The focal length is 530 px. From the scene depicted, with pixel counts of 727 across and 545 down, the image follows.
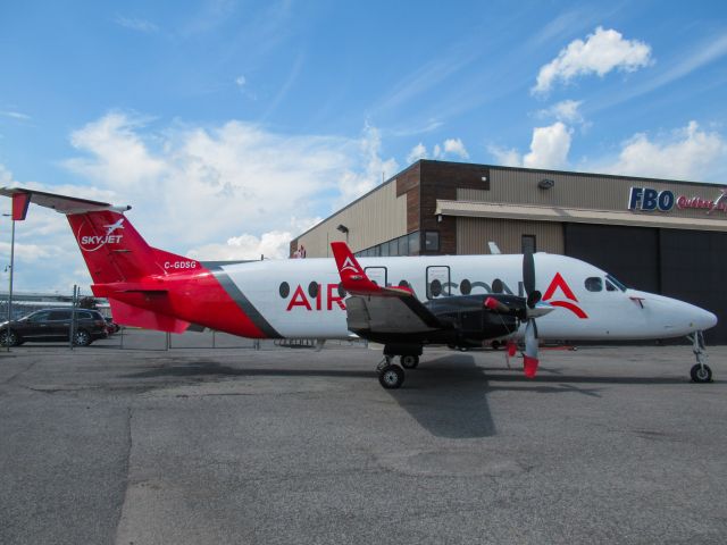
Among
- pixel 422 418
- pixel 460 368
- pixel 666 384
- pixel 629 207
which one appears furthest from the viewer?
pixel 629 207

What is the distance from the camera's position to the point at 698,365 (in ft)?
40.9

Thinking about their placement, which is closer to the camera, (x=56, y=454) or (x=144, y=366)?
(x=56, y=454)

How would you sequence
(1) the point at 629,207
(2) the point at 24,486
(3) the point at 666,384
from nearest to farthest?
(2) the point at 24,486 → (3) the point at 666,384 → (1) the point at 629,207

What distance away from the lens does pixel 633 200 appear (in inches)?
1203

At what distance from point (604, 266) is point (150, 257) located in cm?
2360

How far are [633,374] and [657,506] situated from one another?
35.1 ft

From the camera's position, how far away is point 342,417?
28.0ft

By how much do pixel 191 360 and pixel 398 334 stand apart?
363 inches

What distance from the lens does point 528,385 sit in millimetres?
11969

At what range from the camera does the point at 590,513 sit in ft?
14.8

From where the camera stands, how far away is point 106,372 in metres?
14.0

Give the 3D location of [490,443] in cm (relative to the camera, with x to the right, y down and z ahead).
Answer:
(164, 221, 688)

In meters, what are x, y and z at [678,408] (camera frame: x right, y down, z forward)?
(5.44, 2.34, 9.20)

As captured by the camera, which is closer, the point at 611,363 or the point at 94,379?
the point at 94,379

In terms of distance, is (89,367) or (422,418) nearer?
(422,418)

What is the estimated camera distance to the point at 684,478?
5.44 m

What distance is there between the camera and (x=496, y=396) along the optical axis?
10414 millimetres

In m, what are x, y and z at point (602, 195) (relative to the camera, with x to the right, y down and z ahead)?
(13.66, -4.38, 30.45)

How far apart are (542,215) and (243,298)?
19.4 meters

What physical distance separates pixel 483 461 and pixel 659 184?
30.8 m

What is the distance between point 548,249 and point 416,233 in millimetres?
7369

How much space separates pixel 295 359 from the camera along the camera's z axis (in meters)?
18.2
